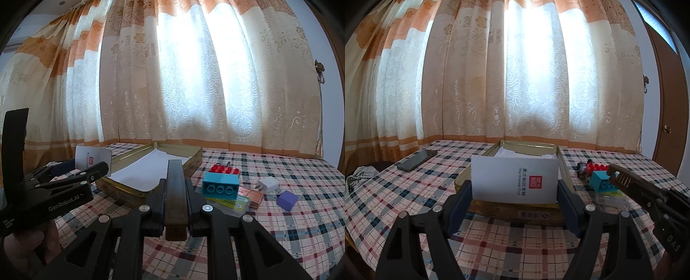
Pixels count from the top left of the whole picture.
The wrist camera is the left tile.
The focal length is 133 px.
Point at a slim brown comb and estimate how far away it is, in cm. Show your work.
Position in the image: (175, 193)
Endpoints: (164, 199), (187, 201)
Apparent span = √((187 - 164)² + (201 - 199)²) = 23 px
True span ≈ 1.6 cm
Depth = focal length × true span / apparent span = 133 × 1.6 / 23 = 9.3 cm
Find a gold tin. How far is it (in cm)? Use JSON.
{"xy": [193, 160], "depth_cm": 34.7}
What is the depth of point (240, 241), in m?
0.05
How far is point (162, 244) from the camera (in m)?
0.15
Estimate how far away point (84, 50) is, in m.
0.59
